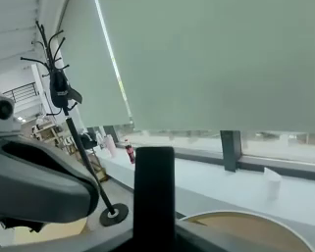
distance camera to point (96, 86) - 1741 millimeters.
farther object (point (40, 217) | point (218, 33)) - Point (218, 33).
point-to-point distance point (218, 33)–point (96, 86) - 1520 millimeters.
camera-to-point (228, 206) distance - 630 millimeters.
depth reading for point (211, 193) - 730 millimeters.
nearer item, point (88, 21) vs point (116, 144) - Point (88, 21).
